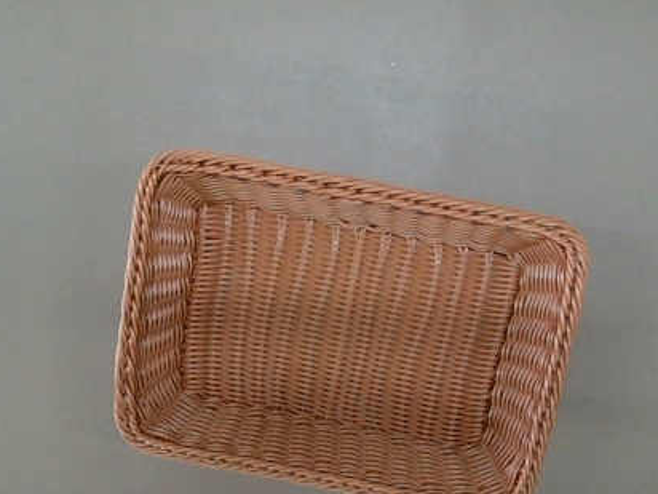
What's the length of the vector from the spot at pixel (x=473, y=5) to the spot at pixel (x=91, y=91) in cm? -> I get 32.0 cm.
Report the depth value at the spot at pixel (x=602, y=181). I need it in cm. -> Close to 51.1 cm.
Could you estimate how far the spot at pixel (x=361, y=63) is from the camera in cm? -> Around 51.5 cm.
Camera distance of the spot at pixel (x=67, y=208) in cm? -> I'd say 53.8 cm.
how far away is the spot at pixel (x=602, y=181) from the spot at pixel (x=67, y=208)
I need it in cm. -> About 45.2 cm.
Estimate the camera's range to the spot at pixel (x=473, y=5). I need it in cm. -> Roughly 50.6 cm.
